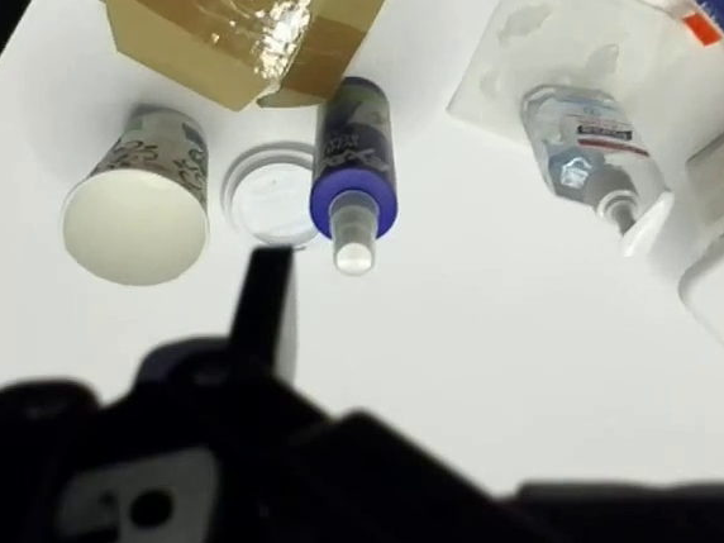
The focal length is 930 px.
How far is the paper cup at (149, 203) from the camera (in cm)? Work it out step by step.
Real size: about 8.0 cm
Endpoints: (100, 162), (203, 248)
Size in pixels = sqrt((203 - 100)^2 + (248 - 162)^2) = 134 px
Distance from the camera = focal length * real size / size in pixels = 930 * 8.0 / 134 = 55.5 cm
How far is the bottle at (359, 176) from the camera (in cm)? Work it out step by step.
Real size: about 4.5 cm
Endpoints: (314, 176), (394, 176)
Size in pixels = 394 - 314 = 80 px
Distance from the camera = focal length * real size / size in pixels = 930 * 4.5 / 80 = 52.3 cm
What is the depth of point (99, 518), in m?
0.111
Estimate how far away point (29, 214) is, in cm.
67.9
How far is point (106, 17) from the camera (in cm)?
61.0
